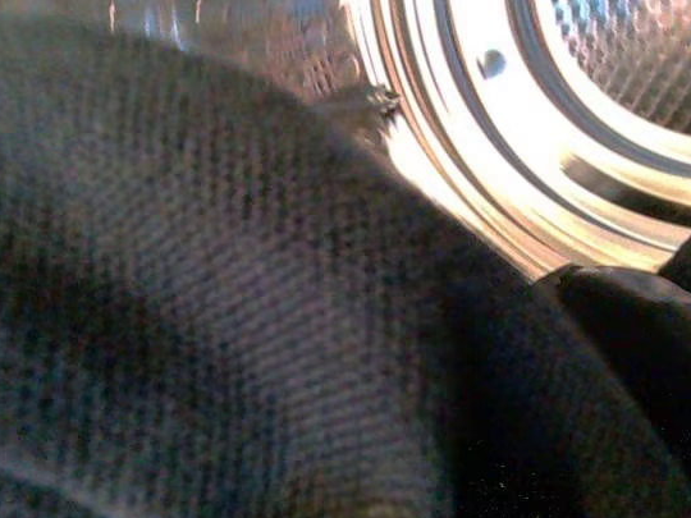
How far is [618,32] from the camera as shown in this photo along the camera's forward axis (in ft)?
1.28

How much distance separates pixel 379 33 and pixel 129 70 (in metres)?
0.41

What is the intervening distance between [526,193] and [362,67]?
174 millimetres

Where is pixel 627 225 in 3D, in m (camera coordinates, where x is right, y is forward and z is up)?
(0.217, 0.409, 0.026)

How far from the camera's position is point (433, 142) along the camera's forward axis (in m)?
0.46

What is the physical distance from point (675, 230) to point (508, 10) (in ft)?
0.69

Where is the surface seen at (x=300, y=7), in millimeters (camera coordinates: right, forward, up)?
(-36, 405, 196)

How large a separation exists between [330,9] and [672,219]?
305mm

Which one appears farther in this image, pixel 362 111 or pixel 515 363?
pixel 362 111

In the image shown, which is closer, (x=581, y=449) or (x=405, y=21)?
(x=581, y=449)

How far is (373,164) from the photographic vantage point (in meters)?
0.06

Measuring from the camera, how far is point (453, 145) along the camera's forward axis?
1.486ft

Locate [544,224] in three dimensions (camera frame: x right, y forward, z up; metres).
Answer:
(0.164, 0.437, 0.028)

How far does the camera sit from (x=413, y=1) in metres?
0.42

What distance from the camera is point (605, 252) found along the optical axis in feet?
1.33

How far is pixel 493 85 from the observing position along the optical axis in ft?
1.43

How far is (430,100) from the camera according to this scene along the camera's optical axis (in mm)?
446

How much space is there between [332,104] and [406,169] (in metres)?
0.09

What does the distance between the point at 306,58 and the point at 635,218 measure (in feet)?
0.94

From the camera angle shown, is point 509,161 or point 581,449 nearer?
point 581,449

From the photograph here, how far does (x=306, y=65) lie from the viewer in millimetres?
426
